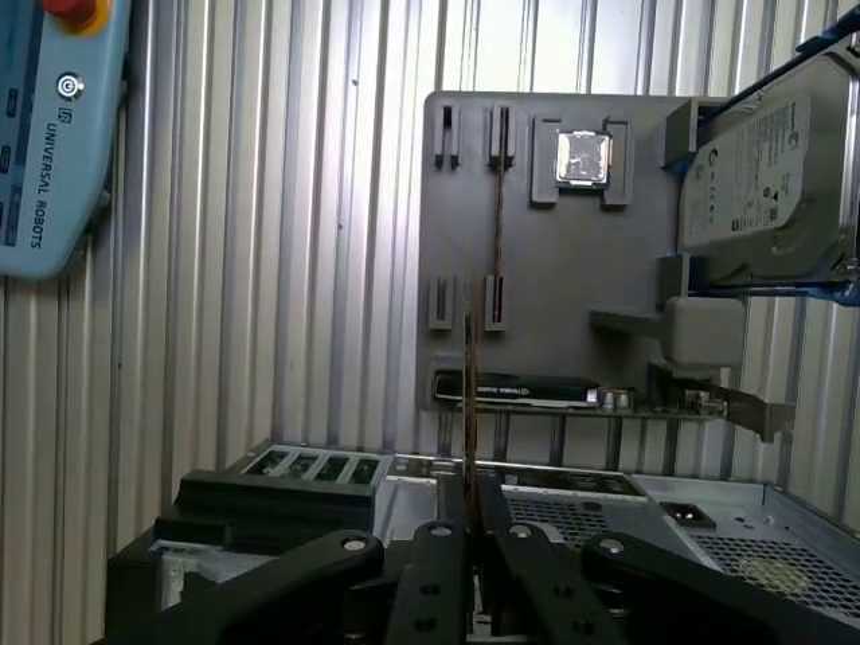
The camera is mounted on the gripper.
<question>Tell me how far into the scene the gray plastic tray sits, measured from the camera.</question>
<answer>roughly 35.4 cm</answer>
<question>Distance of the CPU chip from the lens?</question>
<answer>roughly 34.0 cm</answer>
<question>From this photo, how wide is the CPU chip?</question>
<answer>roughly 3.3 cm</answer>
